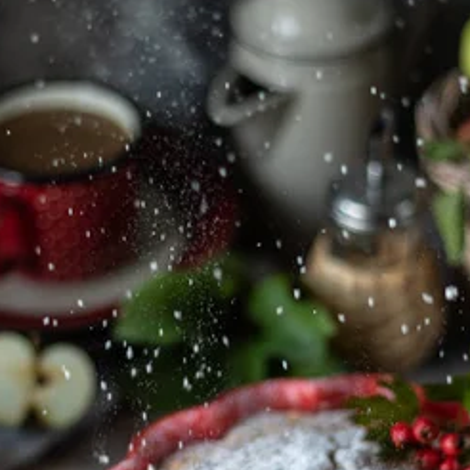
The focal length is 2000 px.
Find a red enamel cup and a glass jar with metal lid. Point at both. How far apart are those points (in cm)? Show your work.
Red enamel cup: pixel (54, 195), depth ≈ 110.9 cm
Glass jar with metal lid: pixel (379, 262), depth ≈ 112.1 cm
Difference across the image ≈ 18.5 cm
Depth difference = 112.1 - 110.9 = 1.2 cm
Distance = √(difference across the image² + depth difference²) = √(18.5² + 1.2²) = 18.5 cm
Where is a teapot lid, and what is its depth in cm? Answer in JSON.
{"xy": [310, 12], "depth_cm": 115.5}
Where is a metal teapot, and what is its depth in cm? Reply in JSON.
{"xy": [302, 85], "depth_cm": 116.9}
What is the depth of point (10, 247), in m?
1.134
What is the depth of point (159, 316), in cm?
111.7
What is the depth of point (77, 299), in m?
1.145
